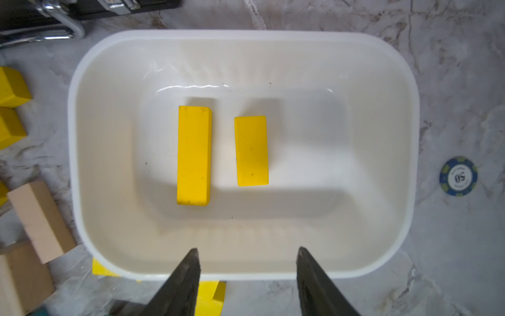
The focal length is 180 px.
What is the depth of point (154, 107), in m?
0.180
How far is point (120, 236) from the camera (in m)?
0.142
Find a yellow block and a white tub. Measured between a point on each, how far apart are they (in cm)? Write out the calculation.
Yellow block: at (195, 116), depth ≈ 16.7 cm
White tub: at (330, 86), depth ≈ 17.4 cm
Difference in the image plane ≈ 13.4 cm
Depth difference = 17.4 - 16.7 = 0.7 cm
Total distance = sqrt(difference in the image plane^2 + depth difference^2) = sqrt(13.4^2 + 0.7^2) = 13.4 cm
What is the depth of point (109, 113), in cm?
14.3
